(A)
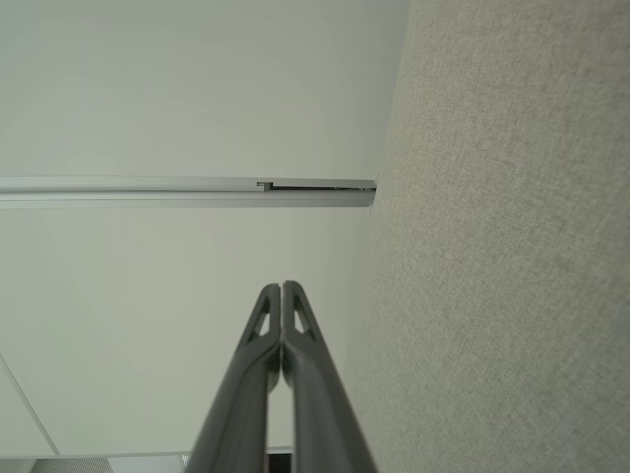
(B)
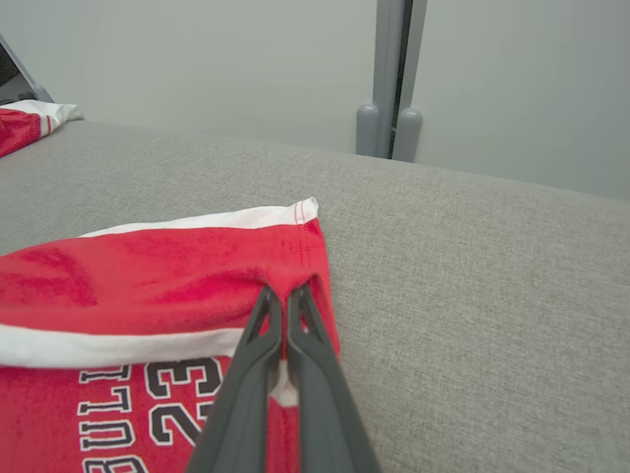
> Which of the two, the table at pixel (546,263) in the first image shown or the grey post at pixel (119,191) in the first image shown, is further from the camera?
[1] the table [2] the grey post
2
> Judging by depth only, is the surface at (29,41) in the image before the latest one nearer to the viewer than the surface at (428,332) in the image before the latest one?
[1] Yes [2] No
2
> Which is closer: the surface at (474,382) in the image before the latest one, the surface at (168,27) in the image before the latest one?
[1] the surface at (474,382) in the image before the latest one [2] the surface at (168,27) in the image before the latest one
1
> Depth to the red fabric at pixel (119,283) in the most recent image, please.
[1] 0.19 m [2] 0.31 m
1
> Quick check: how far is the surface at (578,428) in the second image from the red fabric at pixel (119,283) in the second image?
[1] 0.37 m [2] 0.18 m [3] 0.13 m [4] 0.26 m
4
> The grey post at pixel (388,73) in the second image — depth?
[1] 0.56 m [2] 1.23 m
1
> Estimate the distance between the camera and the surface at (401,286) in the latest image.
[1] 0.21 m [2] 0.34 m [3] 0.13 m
1
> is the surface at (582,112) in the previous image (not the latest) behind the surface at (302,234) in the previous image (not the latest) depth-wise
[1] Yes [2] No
2
